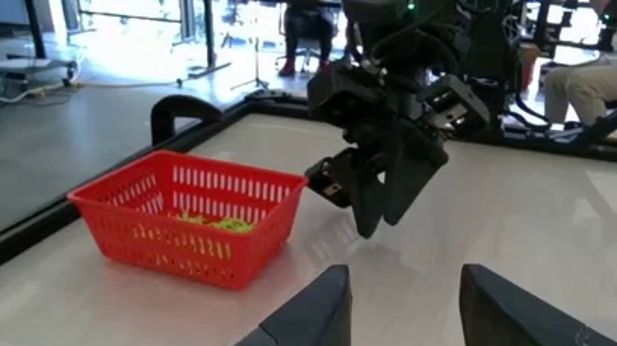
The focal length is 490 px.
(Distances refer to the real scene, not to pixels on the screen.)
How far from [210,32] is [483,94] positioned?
3.124m

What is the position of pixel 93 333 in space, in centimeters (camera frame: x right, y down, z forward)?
(-13.6, 10.2, 31.9)

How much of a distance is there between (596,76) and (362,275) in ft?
5.067

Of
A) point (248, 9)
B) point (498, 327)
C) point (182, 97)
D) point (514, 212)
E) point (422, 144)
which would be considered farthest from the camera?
point (248, 9)

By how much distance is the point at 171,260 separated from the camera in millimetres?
366

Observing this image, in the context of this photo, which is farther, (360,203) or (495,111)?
(495,111)

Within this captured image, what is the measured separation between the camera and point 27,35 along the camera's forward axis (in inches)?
139.99

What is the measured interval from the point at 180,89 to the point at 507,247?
301.0 centimetres

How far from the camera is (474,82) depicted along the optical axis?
0.688 metres

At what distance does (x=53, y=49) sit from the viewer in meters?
3.551

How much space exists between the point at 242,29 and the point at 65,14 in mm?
1281

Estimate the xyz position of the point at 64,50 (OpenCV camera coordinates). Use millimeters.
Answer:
(-1654, -829, 3574)

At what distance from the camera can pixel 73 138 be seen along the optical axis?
95.02 inches

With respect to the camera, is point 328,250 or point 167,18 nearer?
point 328,250

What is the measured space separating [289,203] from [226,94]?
2.871m

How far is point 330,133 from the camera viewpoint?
70.3 cm

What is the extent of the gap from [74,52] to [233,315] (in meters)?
3.731

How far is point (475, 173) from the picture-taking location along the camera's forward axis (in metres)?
0.594

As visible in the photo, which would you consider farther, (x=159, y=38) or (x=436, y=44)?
(x=159, y=38)

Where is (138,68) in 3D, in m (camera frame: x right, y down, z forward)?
(-1.173, -0.721, 3.598)

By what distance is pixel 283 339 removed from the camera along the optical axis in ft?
0.230

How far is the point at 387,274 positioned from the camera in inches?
15.29

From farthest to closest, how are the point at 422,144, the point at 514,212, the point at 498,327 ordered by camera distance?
the point at 514,212
the point at 422,144
the point at 498,327
